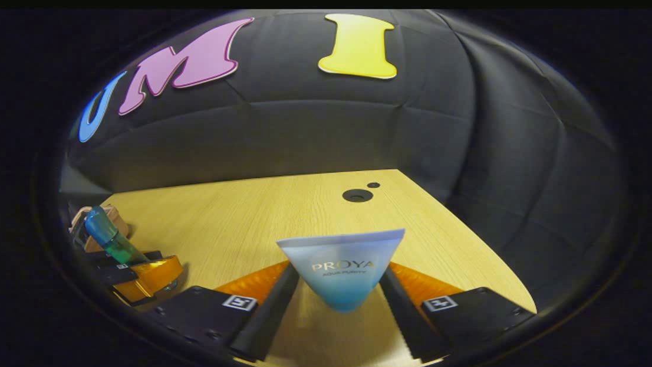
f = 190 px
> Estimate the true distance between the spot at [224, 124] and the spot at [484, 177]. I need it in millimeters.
Estimated: 716 millimetres.
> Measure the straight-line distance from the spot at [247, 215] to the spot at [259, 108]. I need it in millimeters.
Best guess: 241 millimetres.
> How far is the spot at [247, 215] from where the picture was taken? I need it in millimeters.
Looks like 303 millimetres.
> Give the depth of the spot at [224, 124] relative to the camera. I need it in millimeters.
Approximately 347 millimetres.
